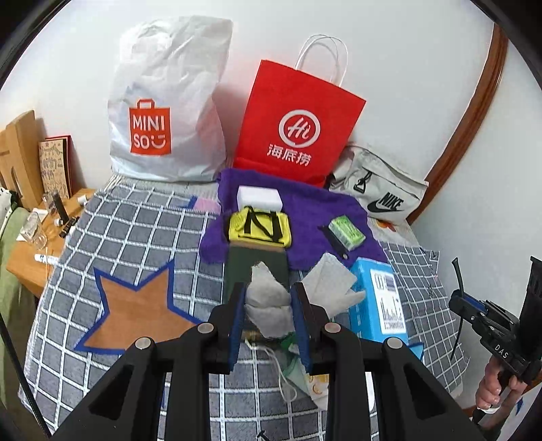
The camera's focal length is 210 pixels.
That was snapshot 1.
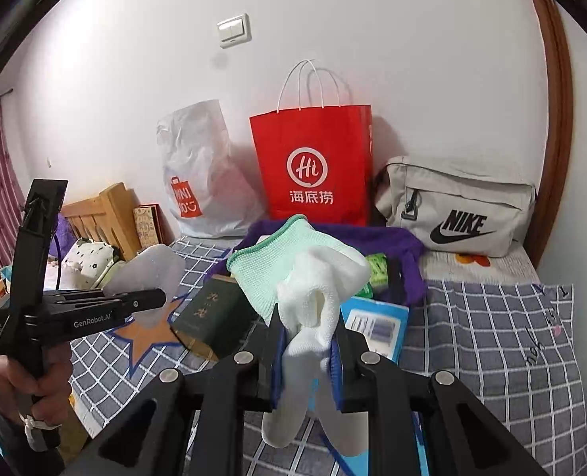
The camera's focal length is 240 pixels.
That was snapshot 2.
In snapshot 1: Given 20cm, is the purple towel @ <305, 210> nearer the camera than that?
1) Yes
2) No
2
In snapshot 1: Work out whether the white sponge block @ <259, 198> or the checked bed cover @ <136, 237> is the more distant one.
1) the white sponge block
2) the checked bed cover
1
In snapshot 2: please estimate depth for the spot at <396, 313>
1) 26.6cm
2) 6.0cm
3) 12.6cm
1
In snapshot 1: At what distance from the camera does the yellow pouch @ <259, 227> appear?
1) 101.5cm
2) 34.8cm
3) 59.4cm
2
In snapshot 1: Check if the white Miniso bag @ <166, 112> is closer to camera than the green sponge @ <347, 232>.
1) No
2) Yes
2
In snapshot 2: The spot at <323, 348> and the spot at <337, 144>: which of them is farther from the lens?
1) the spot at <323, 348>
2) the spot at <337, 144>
2
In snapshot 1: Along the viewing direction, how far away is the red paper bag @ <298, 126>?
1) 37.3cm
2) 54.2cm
1
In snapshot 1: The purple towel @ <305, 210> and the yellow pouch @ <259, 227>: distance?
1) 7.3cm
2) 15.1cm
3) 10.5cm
2
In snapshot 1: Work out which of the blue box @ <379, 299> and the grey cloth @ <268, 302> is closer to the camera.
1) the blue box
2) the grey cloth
2
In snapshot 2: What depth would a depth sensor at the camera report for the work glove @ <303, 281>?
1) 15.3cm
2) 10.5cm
2
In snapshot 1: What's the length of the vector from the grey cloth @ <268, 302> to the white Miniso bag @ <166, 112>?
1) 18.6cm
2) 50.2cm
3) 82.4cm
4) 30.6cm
4
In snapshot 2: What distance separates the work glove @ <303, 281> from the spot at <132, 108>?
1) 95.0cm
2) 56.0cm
1
